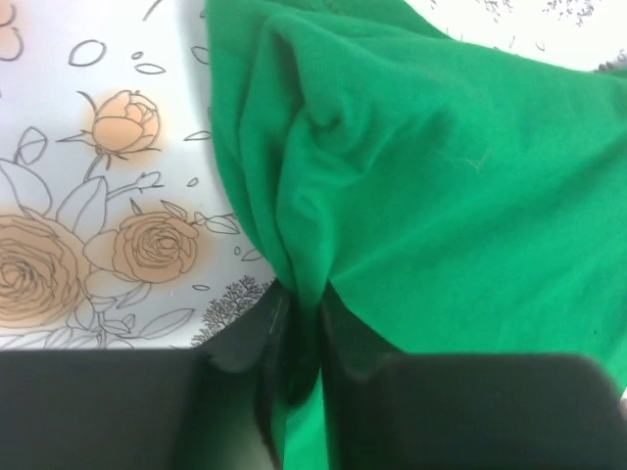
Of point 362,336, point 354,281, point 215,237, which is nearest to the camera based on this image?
point 362,336

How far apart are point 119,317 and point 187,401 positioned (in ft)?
0.361

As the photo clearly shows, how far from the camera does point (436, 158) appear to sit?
0.140 meters

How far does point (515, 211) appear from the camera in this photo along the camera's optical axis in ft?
0.553

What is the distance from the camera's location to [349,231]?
141 mm

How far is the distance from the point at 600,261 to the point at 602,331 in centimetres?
5.2

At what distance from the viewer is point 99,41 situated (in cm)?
9.8

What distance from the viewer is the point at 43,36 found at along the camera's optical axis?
0.094 meters

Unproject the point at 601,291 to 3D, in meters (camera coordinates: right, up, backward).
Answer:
(0.166, -0.030, -0.214)

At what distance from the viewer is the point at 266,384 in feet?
0.225

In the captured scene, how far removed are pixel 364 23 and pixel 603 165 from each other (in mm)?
136

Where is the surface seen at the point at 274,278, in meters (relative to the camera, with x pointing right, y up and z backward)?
(-0.012, -0.015, -0.149)

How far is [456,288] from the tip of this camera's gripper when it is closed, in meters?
0.076

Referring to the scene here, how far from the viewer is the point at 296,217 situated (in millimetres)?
127

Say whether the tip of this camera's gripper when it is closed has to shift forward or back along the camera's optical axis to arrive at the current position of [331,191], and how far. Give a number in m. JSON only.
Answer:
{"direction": "back", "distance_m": 0.018}

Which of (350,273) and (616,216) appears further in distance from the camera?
(616,216)

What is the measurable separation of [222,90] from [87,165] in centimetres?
4.4

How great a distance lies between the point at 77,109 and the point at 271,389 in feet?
0.292

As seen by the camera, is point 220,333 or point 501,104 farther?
point 501,104

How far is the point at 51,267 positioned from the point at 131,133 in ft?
0.159

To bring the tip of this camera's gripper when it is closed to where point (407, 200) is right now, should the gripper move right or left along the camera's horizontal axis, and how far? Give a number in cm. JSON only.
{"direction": "right", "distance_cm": 4.0}

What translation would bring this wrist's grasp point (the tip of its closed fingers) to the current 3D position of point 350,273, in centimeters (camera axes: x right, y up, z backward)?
(1.9, 0.4, -0.1)

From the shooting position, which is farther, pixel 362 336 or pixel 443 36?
pixel 443 36

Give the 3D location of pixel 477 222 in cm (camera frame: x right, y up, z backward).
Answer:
(7.4, 0.7, -16.4)

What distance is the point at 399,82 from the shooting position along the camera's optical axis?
11.9cm

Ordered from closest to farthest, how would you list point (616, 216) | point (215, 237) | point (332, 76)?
point (332, 76) < point (215, 237) < point (616, 216)

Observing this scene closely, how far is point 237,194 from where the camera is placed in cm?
12.5
